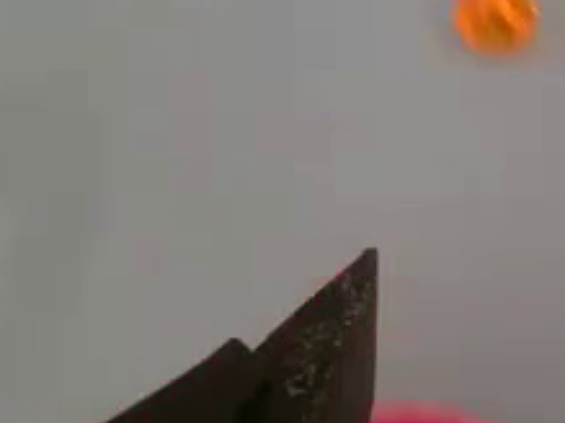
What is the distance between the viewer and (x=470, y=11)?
0.782 ft

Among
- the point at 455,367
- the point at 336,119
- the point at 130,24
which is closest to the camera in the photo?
the point at 455,367

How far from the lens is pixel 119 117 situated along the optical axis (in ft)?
0.870

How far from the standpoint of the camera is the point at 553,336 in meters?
0.219

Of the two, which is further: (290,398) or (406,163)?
(406,163)

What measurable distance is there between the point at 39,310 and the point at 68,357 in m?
0.017

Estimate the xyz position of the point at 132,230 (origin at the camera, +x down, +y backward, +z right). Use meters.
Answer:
(0.005, -0.256, -0.043)

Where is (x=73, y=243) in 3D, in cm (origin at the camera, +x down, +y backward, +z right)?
(0.9, -25.9, -6.1)

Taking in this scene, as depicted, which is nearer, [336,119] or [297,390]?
[297,390]

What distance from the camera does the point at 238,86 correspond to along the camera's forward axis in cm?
25.7

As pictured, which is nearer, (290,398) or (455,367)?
(290,398)

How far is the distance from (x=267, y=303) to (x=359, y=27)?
0.285ft

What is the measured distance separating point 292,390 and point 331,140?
18.3 cm

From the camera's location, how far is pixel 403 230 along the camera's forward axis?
0.235m

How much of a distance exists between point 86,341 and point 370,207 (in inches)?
3.54

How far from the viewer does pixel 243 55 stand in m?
0.259

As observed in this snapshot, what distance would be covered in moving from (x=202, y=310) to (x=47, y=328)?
4.7 cm

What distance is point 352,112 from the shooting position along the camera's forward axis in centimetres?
24.6

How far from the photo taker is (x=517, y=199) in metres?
0.229

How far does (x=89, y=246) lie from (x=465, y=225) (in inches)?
4.38

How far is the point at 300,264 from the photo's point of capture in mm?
241

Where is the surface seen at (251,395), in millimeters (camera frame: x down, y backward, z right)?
(14, -66, -2)

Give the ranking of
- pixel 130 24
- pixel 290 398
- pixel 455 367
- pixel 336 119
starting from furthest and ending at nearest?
pixel 130 24, pixel 336 119, pixel 455 367, pixel 290 398
